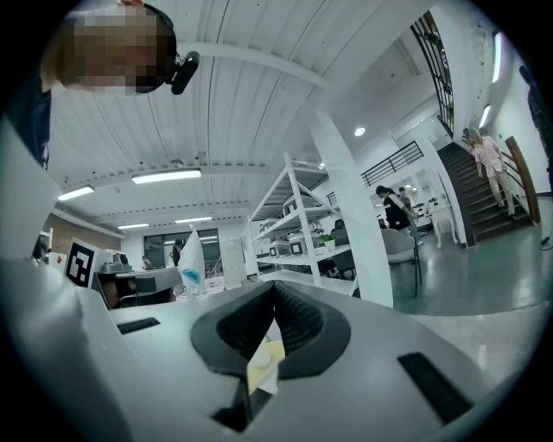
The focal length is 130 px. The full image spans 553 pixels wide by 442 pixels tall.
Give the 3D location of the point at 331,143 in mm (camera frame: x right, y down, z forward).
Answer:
(559, -775, 1197)

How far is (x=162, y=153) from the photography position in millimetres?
1558

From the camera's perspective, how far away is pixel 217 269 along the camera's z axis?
4850mm

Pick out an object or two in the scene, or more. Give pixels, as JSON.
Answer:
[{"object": "bag", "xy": [191, 258]}]

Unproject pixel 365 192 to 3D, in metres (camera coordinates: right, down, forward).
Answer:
(0.835, -0.248, 1.101)

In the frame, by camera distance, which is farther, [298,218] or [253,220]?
[253,220]

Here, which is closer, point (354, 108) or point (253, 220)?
point (253, 220)

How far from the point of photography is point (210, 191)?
10.460ft

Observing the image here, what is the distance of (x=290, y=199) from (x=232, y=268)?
4.709 metres

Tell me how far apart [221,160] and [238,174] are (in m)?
0.430

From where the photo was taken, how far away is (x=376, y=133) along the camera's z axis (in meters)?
4.539

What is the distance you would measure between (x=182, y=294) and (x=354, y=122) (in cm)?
681.8

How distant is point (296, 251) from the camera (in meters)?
1.488

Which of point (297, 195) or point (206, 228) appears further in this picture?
point (206, 228)

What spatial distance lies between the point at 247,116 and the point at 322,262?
8.242ft

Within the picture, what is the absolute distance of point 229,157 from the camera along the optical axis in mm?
2189

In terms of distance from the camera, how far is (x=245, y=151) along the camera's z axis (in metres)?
2.154

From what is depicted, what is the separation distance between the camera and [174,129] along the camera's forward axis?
43.17 inches
